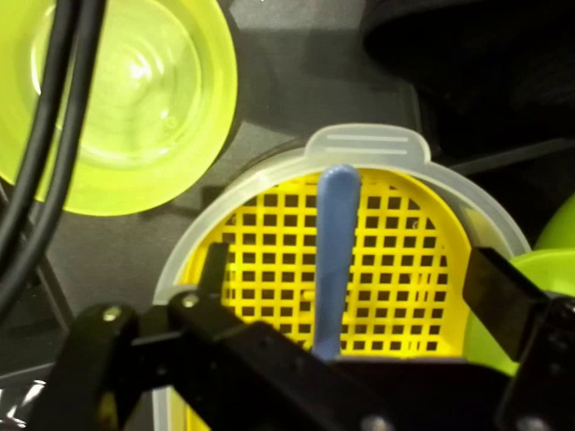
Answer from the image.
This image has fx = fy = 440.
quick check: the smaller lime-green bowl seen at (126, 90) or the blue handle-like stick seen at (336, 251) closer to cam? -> blue handle-like stick
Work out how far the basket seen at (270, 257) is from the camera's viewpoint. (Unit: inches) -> 9.6
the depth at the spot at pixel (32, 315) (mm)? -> 275
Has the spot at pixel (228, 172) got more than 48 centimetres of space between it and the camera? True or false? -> False.
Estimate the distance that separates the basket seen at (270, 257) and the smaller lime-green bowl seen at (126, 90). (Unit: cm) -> 11.7
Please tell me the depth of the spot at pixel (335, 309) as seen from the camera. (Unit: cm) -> 21.5
